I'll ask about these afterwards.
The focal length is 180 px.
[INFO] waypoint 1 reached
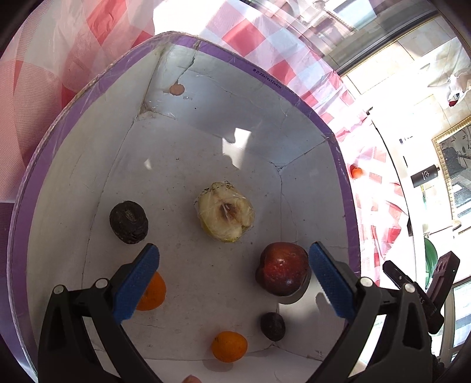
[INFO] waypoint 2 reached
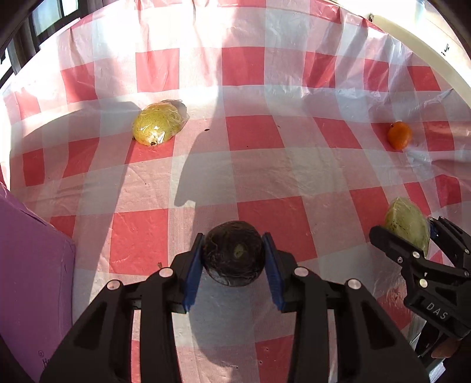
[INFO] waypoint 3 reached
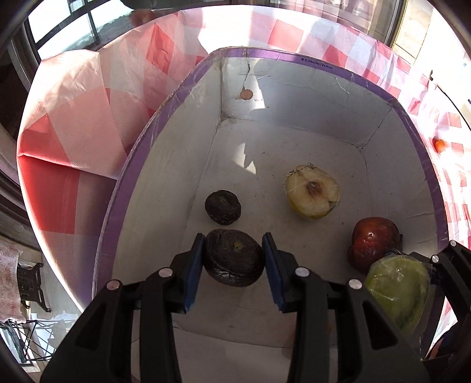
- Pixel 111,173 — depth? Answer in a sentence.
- I'd estimate 9.6 cm.
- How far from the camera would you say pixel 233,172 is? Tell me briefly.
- 22.5 cm from the camera.
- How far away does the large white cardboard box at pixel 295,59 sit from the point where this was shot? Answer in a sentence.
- The camera is 16.4 cm from the large white cardboard box at pixel 295,59.
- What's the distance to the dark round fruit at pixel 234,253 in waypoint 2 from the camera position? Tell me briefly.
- Maybe 9.8 cm.
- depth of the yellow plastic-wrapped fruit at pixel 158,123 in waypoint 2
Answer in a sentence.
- It's roughly 16.7 cm from the lens.
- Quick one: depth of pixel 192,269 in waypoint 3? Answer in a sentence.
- It's 8.5 cm away.
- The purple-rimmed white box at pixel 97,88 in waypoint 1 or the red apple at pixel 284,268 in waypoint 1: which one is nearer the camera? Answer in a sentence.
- It's the purple-rimmed white box.
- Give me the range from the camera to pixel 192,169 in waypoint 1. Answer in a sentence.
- Pixel 192,169 in waypoint 1 sits about 21.6 cm away.
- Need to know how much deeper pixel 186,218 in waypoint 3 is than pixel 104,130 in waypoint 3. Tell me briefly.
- 10.9 cm, approximately.
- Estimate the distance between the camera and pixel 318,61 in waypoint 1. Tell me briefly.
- 26.2 cm, roughly.
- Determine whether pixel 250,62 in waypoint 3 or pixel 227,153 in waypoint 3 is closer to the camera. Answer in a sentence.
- Pixel 250,62 in waypoint 3 is in front.
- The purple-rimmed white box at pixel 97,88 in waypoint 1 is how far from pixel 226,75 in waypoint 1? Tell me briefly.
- Just about 14.2 cm.
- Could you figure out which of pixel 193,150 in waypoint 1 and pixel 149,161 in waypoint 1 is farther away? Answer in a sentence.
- Pixel 193,150 in waypoint 1, it's more distant.
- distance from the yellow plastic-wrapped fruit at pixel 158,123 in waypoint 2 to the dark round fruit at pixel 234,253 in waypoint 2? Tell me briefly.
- Roughly 14.9 cm.
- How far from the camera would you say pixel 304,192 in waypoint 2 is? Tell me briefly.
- Around 15.4 cm.
